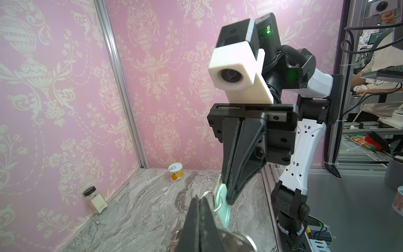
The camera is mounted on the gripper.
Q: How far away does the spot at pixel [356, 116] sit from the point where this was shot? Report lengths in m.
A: 1.038 meters
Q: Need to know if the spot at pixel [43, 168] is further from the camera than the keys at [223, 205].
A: Yes
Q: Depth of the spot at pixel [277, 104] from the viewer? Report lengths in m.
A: 0.159 meters
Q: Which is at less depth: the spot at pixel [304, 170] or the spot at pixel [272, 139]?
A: The spot at pixel [272, 139]
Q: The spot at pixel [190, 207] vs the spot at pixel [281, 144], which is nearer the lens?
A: The spot at pixel [190, 207]
